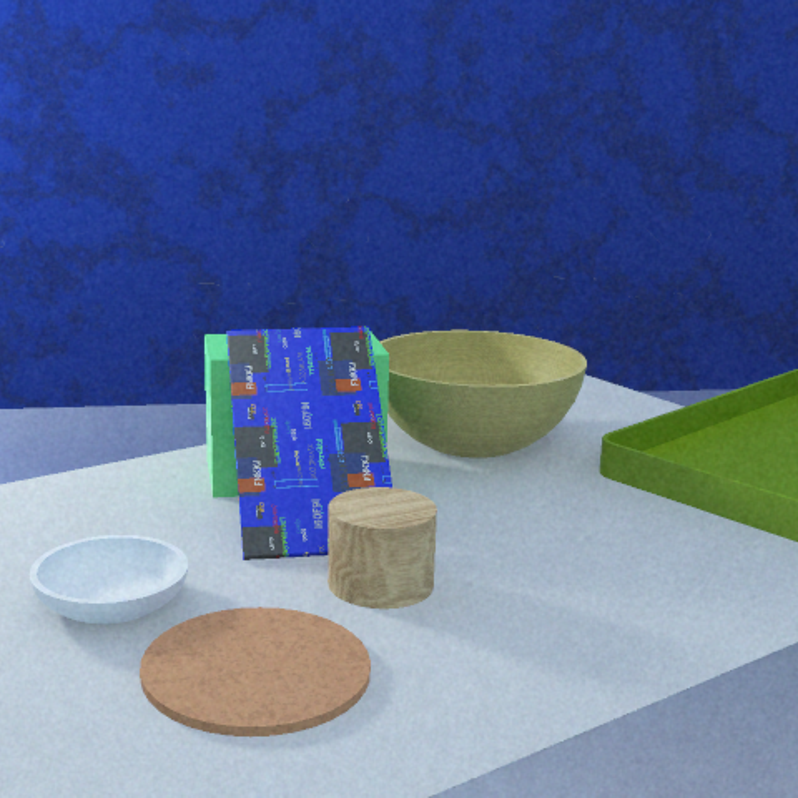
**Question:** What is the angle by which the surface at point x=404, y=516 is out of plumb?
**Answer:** 90°

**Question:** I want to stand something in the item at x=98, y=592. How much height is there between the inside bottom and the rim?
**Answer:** 0.012 m

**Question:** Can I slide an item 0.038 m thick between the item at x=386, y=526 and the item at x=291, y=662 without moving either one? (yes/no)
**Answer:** no

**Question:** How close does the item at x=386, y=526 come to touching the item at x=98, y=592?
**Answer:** 0.061 m

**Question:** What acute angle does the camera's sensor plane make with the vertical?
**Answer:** 17°

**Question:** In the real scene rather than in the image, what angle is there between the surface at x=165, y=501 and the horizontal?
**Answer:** 0°

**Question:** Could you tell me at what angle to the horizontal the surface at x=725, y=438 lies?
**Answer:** 0°

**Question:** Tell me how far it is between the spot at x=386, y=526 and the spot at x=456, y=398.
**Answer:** 0.159 m

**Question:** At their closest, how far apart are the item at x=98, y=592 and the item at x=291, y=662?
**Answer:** 0.012 m

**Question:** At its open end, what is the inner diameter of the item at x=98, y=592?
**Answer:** 0.060 m

